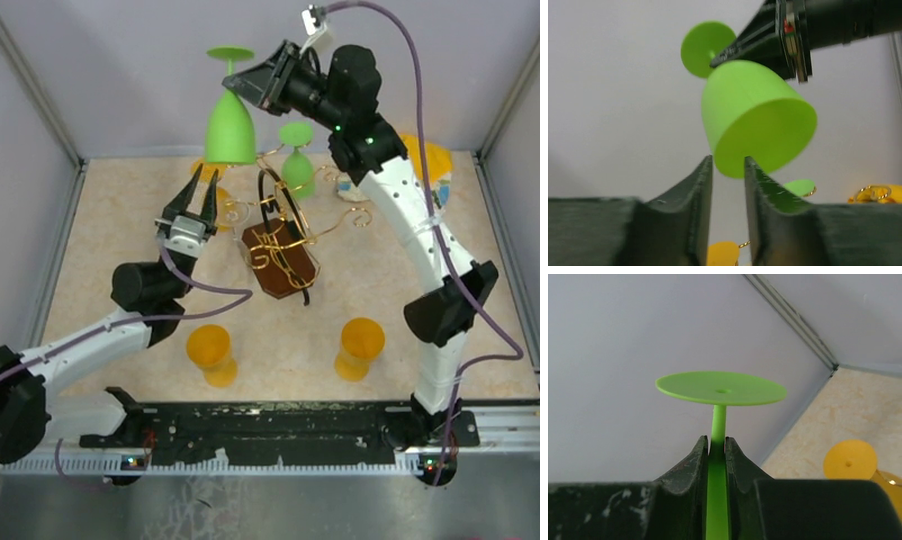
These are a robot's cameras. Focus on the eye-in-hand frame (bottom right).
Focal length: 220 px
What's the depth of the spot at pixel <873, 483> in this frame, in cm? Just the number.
3.5
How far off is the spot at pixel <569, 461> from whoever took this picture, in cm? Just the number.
64.4
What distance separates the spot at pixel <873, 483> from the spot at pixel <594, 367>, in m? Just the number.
0.682
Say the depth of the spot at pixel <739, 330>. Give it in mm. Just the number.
677
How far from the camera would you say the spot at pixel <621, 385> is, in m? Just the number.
0.622
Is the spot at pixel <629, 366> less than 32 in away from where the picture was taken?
yep
